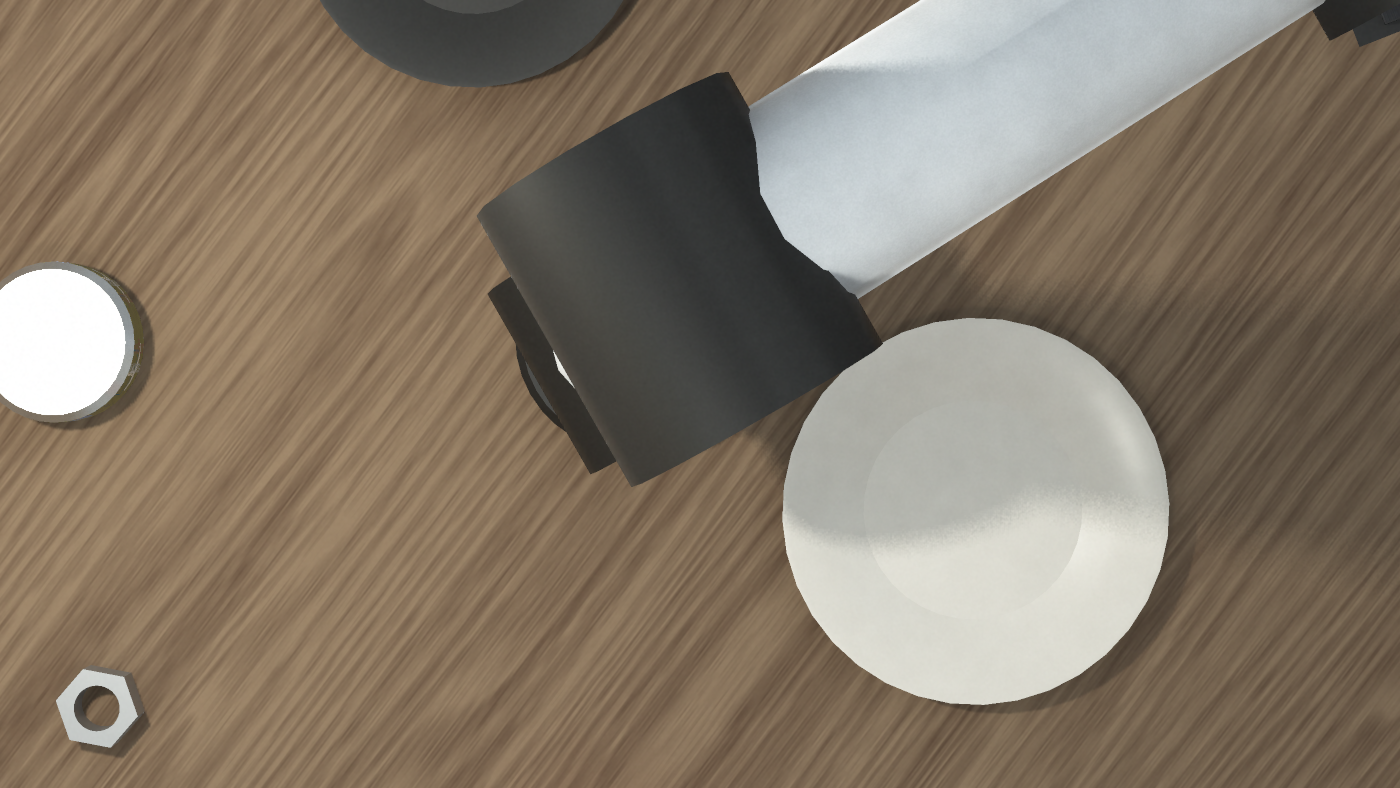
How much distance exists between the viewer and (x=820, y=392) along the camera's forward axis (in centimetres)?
152.1

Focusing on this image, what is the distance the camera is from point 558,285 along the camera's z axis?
33.88 inches

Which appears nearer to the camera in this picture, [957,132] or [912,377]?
[957,132]

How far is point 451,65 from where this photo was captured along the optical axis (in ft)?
4.931

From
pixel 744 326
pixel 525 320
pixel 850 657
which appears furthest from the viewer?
pixel 850 657

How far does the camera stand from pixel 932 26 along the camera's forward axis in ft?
2.898

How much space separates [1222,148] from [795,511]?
0.303m

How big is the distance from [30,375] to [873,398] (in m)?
0.446

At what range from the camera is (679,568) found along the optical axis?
4.992 ft

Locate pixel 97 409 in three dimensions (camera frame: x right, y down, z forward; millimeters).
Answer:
(-318, 8, 1487)

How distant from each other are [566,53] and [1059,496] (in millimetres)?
356

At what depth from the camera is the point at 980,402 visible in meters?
1.517

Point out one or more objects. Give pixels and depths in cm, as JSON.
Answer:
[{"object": "nut", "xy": [77, 717], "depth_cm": 150.4}, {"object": "plate", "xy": [975, 511], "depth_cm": 151.8}]

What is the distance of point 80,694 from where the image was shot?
150.8 centimetres

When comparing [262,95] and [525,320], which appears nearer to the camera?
[525,320]

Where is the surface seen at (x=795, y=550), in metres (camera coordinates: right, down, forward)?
(0.051, 0.083, 1.503)

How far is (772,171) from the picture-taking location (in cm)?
86.4

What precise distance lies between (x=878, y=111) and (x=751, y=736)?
2.324 feet
